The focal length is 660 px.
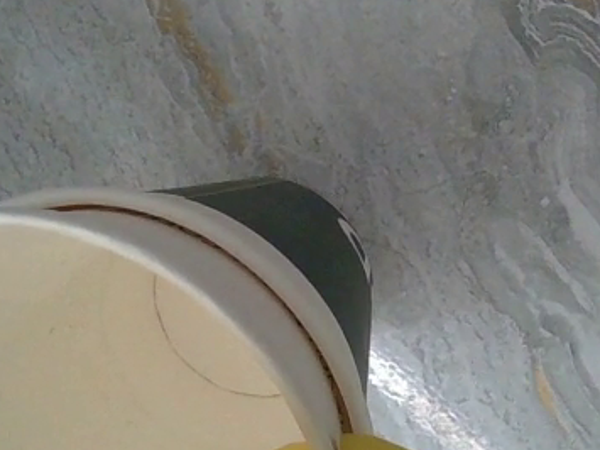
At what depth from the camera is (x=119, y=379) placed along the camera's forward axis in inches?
5.87

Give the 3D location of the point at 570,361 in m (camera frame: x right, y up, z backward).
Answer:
(0.081, -0.041, -0.193)

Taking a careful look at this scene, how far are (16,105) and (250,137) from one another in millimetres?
87

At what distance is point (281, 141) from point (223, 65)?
3.0 cm

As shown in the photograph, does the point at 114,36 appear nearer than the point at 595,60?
No

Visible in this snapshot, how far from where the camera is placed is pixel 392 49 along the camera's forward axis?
0.189 meters

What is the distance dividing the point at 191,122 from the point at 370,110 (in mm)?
58

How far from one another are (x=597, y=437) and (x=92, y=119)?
19.0 centimetres

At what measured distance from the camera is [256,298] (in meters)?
0.085

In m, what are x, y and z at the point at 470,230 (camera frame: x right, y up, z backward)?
(0.051, -0.002, -0.194)

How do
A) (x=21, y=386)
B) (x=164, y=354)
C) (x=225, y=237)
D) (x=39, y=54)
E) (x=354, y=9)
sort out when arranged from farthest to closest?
(x=39, y=54) > (x=354, y=9) > (x=164, y=354) > (x=21, y=386) > (x=225, y=237)

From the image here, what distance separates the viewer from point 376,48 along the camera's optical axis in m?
0.191

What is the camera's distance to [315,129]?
201 mm

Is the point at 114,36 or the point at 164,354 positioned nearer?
the point at 164,354

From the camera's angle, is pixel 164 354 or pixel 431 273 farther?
pixel 431 273

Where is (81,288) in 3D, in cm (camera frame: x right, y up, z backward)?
(-4.5, -1.3, -13.7)

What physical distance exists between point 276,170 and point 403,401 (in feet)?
0.278

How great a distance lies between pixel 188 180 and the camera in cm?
21.7

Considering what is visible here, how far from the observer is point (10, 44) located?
226 mm

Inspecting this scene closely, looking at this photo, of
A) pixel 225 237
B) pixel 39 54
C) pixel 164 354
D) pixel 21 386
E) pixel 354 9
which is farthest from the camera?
pixel 39 54

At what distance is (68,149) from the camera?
22.8cm

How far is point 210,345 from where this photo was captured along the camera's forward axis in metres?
0.166

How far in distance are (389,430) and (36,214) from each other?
0.161 m
